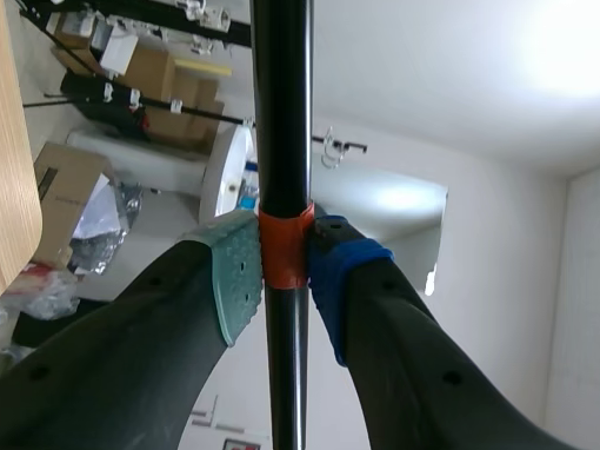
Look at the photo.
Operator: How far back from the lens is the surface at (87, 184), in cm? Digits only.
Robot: 185.6
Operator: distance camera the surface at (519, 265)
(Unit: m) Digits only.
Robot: 2.491
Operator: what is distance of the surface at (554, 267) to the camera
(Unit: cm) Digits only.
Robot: 250.3
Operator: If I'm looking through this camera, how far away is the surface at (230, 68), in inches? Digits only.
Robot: 84.7
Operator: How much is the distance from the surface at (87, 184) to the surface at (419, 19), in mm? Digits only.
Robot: 1405
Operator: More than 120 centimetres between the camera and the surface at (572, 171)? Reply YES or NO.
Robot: YES
